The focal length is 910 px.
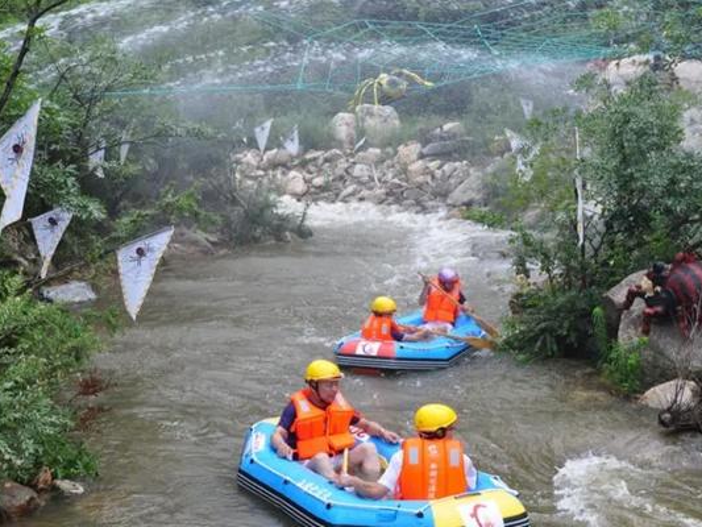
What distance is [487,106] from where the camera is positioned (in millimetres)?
30838

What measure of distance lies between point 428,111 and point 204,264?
15.9 meters

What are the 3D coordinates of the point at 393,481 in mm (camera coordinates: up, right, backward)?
(-1712, 331, -7130)

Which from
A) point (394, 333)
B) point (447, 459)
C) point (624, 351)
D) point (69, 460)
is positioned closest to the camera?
point (447, 459)

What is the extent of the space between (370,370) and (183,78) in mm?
12662

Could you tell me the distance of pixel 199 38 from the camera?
78.7ft

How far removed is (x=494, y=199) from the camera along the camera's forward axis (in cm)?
2413

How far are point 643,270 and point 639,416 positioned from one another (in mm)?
2551

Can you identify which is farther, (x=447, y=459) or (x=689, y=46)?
(x=689, y=46)

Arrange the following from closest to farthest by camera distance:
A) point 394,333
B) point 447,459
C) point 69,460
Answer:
1. point 447,459
2. point 69,460
3. point 394,333

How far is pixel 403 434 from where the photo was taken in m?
9.95

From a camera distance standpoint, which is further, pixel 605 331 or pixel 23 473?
pixel 605 331

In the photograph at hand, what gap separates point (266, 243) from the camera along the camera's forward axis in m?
22.7

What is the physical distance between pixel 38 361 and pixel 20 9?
3.47m

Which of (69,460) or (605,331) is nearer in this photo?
(69,460)

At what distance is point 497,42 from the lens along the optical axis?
21414 mm

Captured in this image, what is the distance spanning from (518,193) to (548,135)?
965 millimetres

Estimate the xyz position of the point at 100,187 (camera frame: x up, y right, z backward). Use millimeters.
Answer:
(1620, -5351, -19395)

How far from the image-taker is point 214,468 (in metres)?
9.05

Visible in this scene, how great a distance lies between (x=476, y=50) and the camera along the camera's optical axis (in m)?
22.0

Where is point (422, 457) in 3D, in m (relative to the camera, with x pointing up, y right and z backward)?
(-1.47, 0.54, -6.86)

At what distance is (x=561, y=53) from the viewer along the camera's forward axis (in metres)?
18.8

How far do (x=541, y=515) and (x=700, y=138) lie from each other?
988 cm
